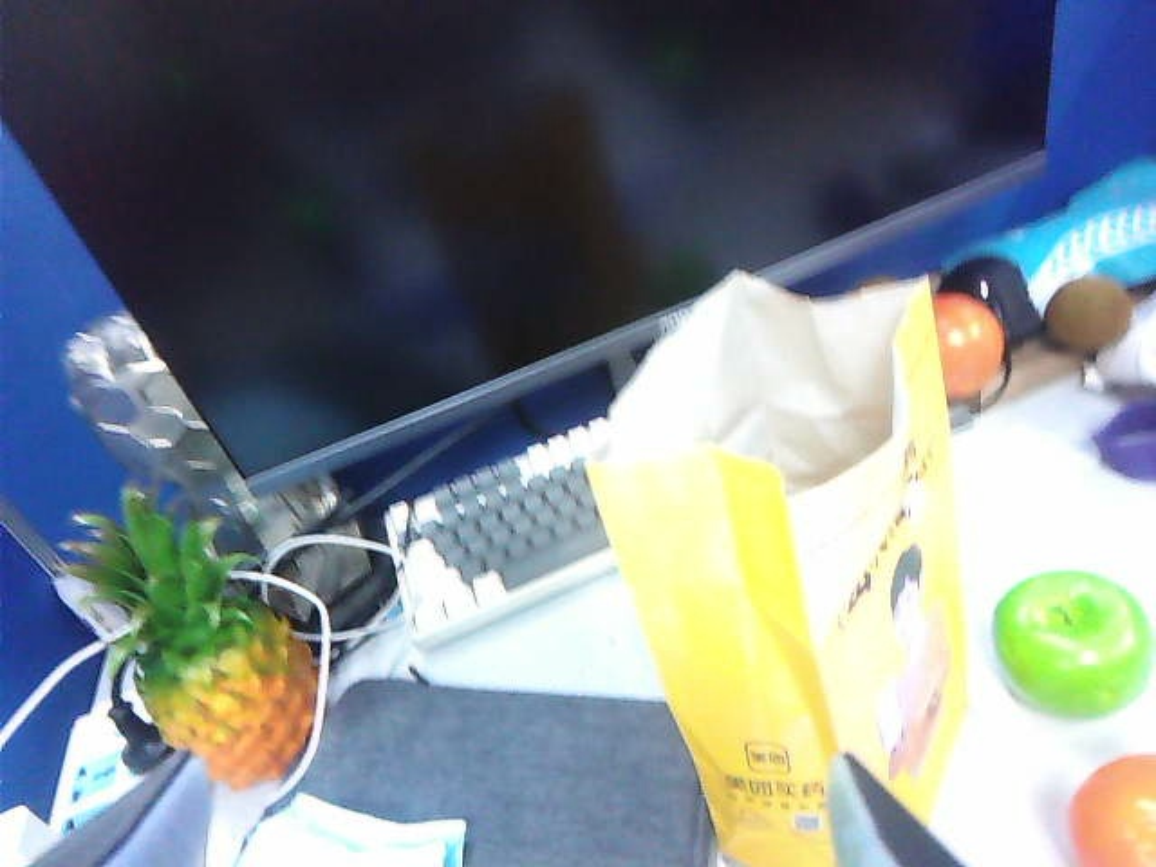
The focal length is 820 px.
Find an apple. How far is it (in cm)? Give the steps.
Position in the image: (1070, 640)
Endpoints: (1072, 571), (1072, 719)
Size in pixels = 719 - 571 = 148 px
True size ≈ 7.9 cm
Distance = focal length * true size / size in pixels = 820 * 7.9 / 148 = 43.8 cm
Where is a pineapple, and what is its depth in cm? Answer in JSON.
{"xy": [208, 671], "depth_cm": 50.8}
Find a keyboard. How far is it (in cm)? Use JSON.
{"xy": [515, 531], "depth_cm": 64.5}
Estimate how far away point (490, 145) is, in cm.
47.3
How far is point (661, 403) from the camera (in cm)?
34.0
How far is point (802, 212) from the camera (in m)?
0.564
